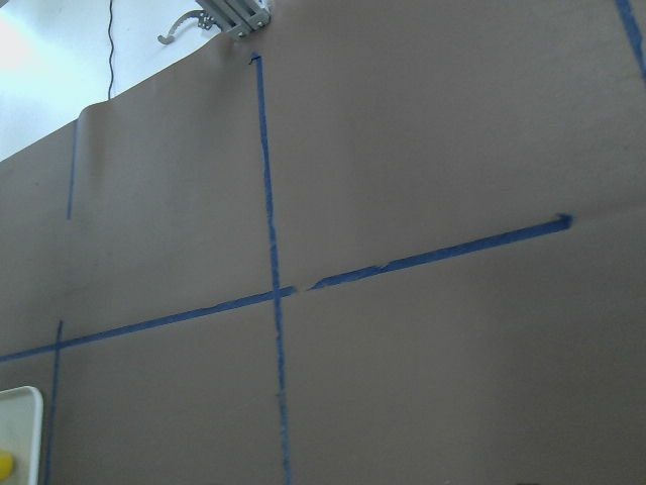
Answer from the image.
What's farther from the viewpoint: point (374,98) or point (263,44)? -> Point (263,44).
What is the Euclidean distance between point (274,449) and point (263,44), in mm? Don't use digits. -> Five hundred eleven millimetres.
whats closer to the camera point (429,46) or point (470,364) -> Point (470,364).
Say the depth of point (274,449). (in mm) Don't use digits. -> Four hundred eighty-seven millimetres.
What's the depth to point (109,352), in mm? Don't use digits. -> Six hundred forty-seven millimetres.
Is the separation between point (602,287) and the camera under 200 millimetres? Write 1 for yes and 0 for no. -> 0
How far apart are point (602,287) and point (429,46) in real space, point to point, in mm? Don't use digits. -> Three hundred four millimetres.
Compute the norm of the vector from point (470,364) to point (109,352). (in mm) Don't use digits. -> Four hundred eighty-nine millimetres.
